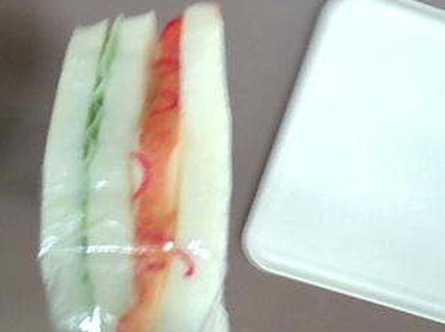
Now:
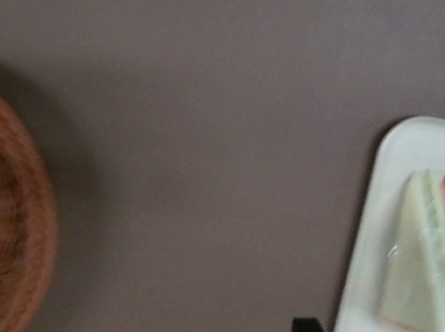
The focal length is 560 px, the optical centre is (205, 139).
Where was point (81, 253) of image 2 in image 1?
[9, 86]
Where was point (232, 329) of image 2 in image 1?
hidden
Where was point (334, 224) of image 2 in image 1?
[269, 94]
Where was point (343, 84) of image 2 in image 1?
out of view
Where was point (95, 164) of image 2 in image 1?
out of view
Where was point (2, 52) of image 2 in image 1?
out of view
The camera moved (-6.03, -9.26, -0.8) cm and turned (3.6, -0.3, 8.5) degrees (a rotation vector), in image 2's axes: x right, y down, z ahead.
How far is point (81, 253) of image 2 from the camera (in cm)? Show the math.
Same point in image 1: (9, 86)
Lens distortion: small
Without the rotation = (9, 86) rotated by (-3.6, 0.3, -8.5) degrees = (10, 150)
Parallax in y = 150 - 253 = -103 px
Pixels from centre = 150 - 139 = 11 px
Depth = (focal length * move down - pixels from centre * move ahead) / parallax = (560 * (-9.26) - 11 * (-0.8)) / (-103) = (-5185.6 - (-8.8)) / (-103) = -5176.8 / (-103) = 50.3 cm
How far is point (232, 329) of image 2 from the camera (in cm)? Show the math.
Same point in image 1: hidden, so can't triangulate
Estimated depth ~ 51.0 cm
